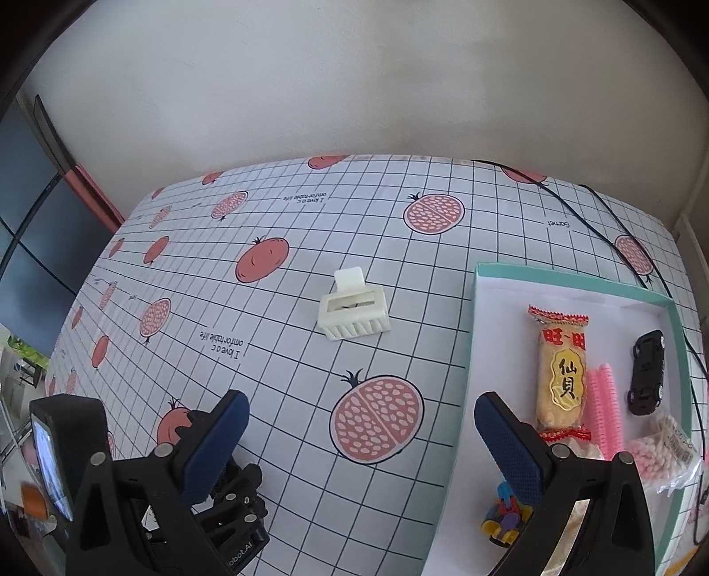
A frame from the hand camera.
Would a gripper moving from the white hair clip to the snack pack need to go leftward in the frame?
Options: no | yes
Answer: no
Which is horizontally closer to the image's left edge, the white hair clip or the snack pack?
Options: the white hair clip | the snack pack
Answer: the white hair clip
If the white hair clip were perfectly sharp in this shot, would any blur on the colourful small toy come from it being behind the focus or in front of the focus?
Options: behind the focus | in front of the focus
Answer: in front of the focus
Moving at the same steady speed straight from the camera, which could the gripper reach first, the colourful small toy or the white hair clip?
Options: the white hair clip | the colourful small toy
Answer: the colourful small toy
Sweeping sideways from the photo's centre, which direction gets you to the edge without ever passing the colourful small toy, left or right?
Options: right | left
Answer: left
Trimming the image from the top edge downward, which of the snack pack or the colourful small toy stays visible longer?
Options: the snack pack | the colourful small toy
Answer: the colourful small toy
